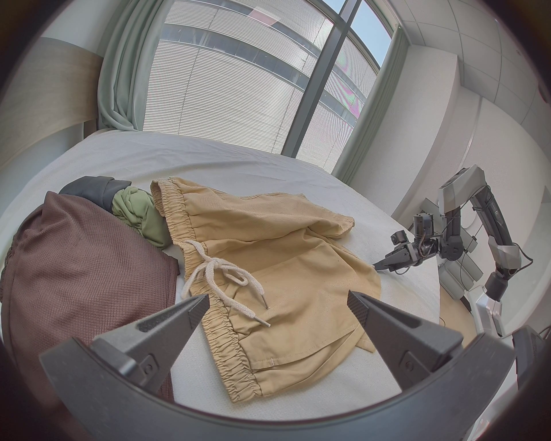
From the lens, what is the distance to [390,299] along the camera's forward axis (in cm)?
25.6

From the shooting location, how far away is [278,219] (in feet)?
0.734

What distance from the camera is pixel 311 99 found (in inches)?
44.62

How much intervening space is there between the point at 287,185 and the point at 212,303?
51.8cm

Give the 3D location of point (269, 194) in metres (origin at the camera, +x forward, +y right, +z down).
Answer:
(0.449, -0.015, -0.080)

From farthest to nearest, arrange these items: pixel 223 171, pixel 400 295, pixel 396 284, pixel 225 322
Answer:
pixel 223 171, pixel 396 284, pixel 400 295, pixel 225 322

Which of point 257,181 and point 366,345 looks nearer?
point 366,345

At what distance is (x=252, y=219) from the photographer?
0.202 metres

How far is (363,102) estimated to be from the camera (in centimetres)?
135.7

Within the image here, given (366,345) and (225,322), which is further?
(366,345)

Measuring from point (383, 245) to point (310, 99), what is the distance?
4.626 feet

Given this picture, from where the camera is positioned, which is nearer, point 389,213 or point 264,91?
point 264,91

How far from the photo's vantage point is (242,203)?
33.2 centimetres

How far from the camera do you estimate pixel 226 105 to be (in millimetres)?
928

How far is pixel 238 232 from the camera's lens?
19.8cm

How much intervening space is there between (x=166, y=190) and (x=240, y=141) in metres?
1.199

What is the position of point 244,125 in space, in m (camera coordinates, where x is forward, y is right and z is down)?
(1.109, -0.248, -0.796)

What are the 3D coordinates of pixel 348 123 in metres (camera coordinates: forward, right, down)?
(1.490, 0.902, -1.182)

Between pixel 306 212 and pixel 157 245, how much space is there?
0.355 meters

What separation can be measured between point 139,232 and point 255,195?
11.74 inches

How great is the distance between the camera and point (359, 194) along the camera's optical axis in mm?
1117

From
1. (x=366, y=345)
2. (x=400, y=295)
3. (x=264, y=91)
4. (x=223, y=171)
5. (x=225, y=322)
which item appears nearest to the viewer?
(x=225, y=322)

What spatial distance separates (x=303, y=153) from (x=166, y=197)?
5.123 ft
